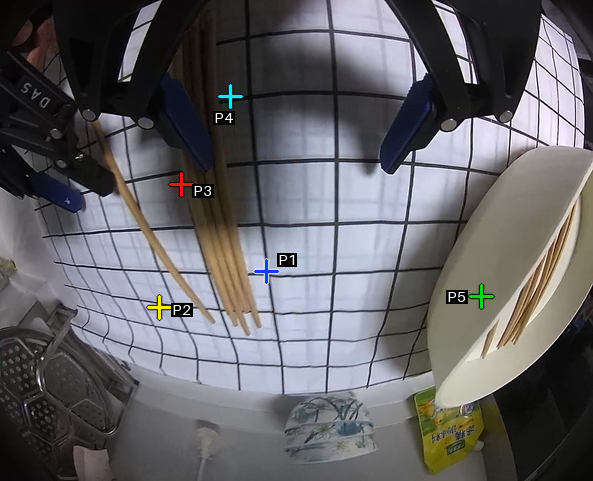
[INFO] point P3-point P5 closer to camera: Point P5
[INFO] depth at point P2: 18.5 cm
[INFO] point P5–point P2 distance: 25.5 cm
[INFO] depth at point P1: 15.8 cm
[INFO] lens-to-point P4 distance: 10.7 cm
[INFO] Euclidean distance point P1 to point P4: 11.7 cm
